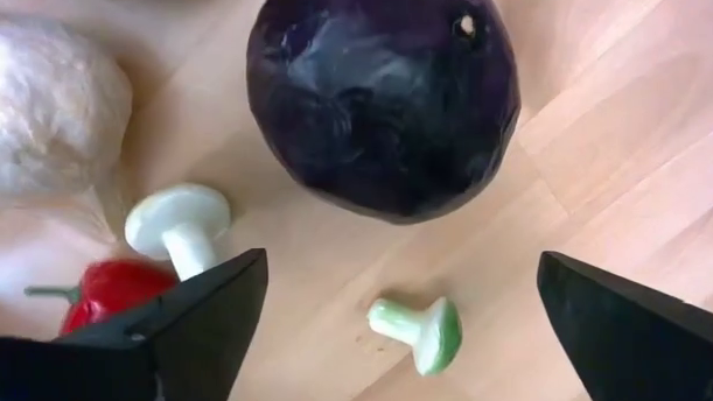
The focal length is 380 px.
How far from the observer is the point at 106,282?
12.5cm

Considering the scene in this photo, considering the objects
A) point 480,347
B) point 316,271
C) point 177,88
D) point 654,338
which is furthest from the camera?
point 480,347

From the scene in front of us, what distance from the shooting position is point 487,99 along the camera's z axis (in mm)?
80

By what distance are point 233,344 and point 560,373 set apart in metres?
0.18

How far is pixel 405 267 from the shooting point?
0.16 meters

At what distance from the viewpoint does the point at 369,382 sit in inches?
6.96

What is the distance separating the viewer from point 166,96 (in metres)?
0.12

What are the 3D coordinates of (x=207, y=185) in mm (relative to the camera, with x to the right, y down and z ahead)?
(-52, -5, 130)

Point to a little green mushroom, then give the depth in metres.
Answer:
(423, 330), 0.152 metres

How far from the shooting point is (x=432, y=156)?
80mm

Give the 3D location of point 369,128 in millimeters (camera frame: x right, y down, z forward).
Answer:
(3, -15, 78)

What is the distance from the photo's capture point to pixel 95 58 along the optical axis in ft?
0.29

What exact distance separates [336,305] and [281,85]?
104 millimetres

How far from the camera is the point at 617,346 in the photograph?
0.245ft

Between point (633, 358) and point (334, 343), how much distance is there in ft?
0.38

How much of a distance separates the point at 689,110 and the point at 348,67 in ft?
0.51

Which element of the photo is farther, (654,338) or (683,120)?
(683,120)

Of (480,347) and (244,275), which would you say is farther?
(480,347)

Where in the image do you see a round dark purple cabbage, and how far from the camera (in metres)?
[382,95], 0.075 metres

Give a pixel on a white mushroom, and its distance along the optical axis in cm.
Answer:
(180,224), 12.2 cm
